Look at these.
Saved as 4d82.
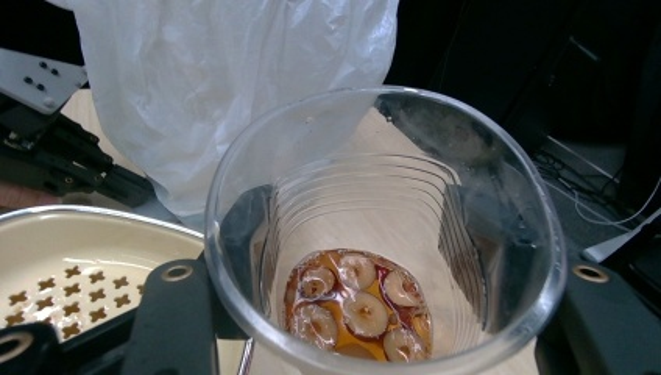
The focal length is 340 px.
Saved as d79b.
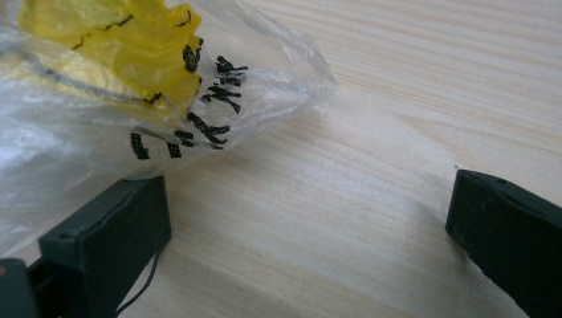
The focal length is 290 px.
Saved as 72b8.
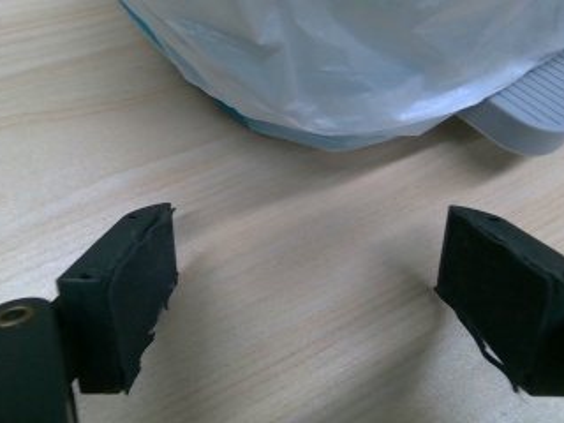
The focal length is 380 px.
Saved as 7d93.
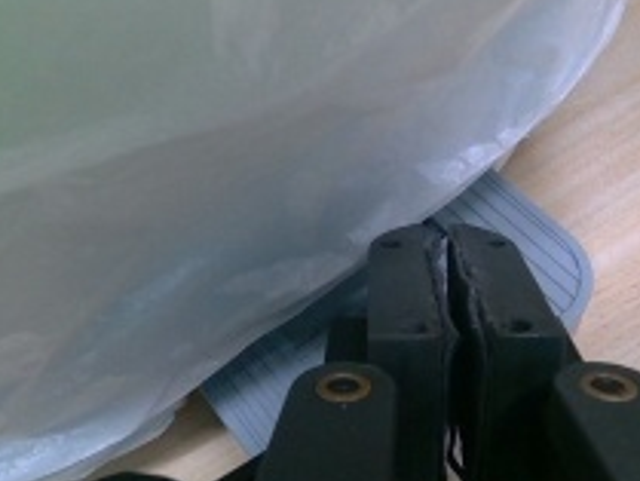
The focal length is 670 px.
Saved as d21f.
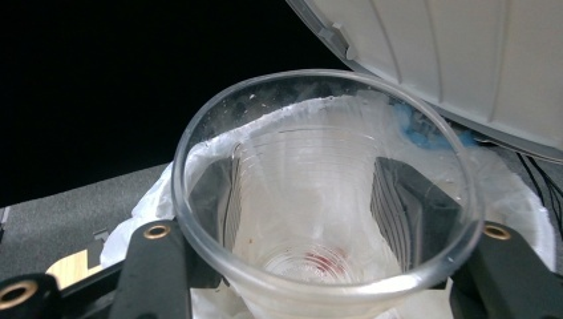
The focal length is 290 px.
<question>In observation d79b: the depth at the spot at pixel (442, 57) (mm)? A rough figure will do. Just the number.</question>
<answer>134</answer>
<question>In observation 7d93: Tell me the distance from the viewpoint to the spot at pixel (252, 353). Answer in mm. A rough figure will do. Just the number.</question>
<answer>102</answer>
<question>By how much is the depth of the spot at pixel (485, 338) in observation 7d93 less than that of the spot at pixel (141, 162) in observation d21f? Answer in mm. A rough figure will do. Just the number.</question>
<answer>1291</answer>
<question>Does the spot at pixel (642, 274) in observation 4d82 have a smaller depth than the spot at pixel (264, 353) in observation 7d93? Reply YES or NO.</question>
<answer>NO</answer>
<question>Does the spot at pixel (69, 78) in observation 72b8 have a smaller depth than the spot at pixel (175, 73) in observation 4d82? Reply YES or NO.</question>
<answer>YES</answer>
